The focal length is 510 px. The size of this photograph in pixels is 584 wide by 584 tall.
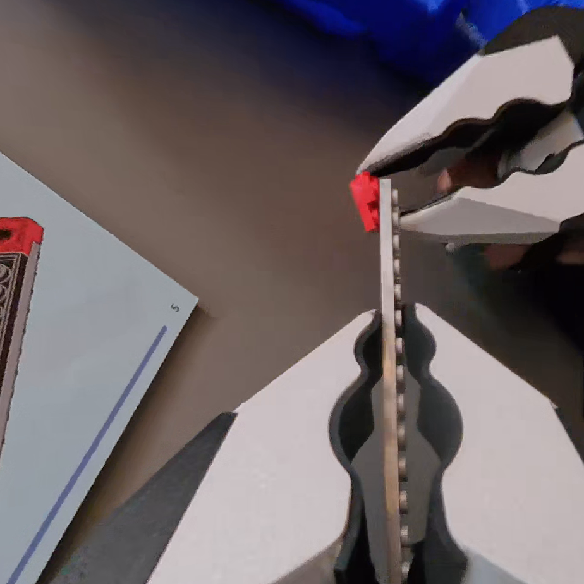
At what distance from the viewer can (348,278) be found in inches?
8.63

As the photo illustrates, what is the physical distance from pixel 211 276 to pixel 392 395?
0.242 feet

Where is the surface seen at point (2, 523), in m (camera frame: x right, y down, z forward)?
(-0.056, 0.048, 0.110)

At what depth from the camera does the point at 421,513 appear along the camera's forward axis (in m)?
0.19

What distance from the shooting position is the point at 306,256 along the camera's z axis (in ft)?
0.68

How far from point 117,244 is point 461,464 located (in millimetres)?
114

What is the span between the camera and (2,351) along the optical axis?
0.13m

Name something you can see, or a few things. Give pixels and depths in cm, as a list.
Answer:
- red brick (365,201): 16.5 cm
- long grey studded plate (390,288): 13.6 cm

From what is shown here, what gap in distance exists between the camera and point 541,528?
0.206ft

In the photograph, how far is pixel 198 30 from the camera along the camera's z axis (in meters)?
0.22

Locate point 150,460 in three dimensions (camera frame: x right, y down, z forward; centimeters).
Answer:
(-3.4, 4.4, 13.4)

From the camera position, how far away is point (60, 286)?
0.14m

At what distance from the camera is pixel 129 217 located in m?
0.16
